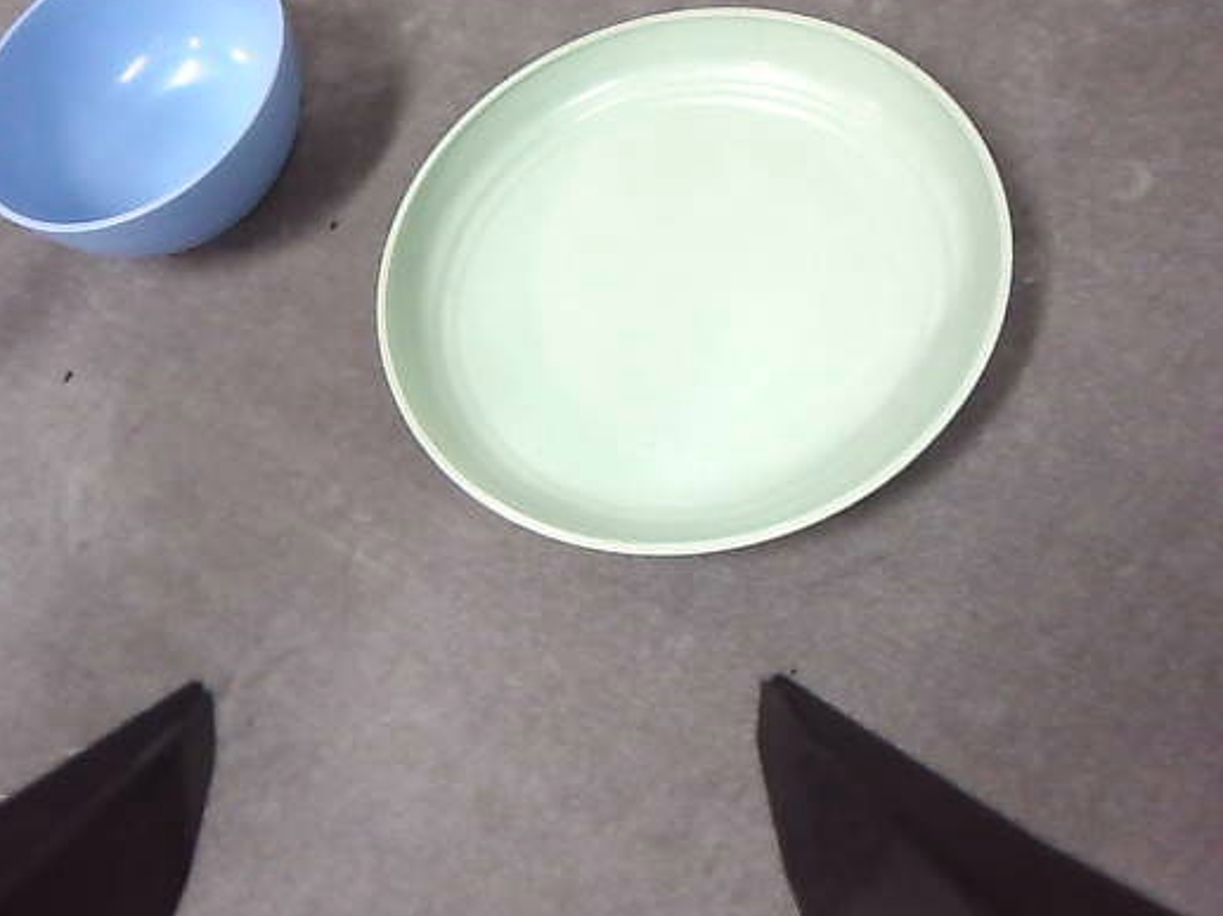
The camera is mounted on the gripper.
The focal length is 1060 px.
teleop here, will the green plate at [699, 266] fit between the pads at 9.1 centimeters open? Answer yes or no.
No
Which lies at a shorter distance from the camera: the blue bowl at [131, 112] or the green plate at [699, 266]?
green plate
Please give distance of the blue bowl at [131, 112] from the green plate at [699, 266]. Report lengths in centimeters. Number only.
25.3
